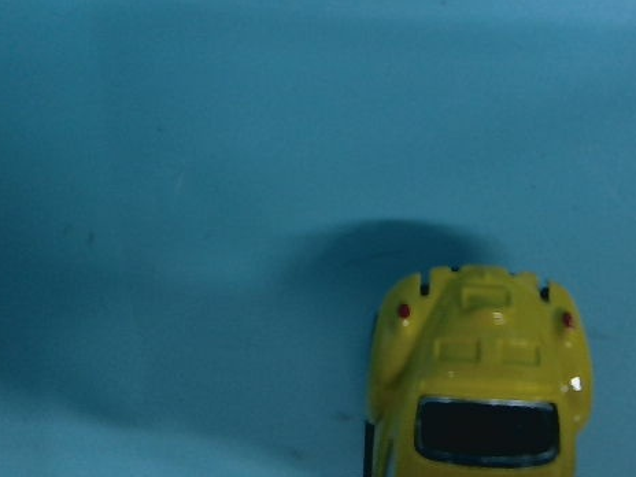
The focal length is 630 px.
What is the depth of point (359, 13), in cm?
14.3
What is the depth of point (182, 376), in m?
0.170
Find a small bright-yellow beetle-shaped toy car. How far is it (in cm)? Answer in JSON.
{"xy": [481, 392], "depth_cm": 11.0}
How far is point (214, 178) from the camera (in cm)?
15.5
